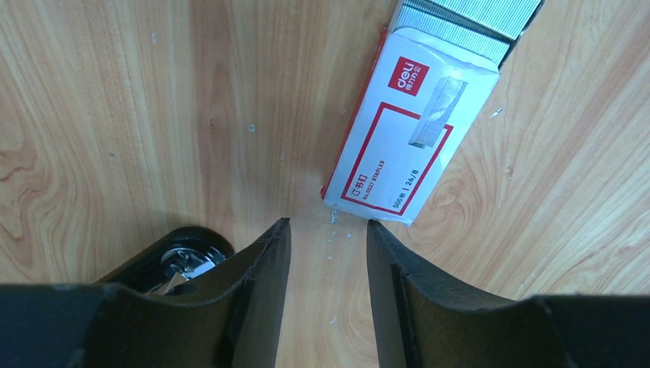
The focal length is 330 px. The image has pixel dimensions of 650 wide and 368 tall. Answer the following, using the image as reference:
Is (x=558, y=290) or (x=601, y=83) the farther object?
(x=558, y=290)

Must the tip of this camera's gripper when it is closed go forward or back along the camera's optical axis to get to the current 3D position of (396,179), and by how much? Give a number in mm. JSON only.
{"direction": "back", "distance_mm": 23}

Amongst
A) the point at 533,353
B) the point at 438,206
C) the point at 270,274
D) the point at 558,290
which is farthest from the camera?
the point at 558,290

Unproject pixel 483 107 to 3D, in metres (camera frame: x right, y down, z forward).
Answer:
(0.056, -0.029, 0.121)

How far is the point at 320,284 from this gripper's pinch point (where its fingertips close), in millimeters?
47

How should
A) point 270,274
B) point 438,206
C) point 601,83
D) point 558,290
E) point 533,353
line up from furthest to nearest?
point 558,290
point 438,206
point 601,83
point 270,274
point 533,353

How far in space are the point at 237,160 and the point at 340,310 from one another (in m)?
0.108

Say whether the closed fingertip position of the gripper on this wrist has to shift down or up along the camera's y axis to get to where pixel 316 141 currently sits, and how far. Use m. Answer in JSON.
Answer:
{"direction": "up", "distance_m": 0.036}

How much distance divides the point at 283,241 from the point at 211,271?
0.036m

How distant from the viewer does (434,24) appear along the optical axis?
98 mm

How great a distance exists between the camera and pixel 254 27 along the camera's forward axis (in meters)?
0.111

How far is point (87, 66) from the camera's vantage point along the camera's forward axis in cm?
12.1

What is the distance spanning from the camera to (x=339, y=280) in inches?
6.99

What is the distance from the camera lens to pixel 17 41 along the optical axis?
117mm

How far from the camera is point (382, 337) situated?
107mm

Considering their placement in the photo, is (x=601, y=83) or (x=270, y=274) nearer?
(x=270, y=274)

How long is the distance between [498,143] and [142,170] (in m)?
0.150

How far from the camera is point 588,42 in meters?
0.106

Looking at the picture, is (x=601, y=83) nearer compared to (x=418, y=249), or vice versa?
(x=601, y=83)

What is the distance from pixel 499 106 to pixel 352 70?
0.180 ft

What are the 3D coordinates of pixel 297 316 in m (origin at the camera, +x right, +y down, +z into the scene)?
(-0.020, 0.077, 0.198)

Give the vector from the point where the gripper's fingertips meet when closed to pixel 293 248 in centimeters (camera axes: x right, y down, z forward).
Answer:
(-1.7, 1.3, 1.7)

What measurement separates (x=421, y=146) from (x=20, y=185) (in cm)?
18.3

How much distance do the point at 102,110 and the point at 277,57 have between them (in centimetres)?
7.6

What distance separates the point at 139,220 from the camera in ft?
0.533

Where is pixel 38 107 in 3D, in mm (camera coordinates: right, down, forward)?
(-117, -32, 131)

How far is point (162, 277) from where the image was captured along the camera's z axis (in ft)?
0.547
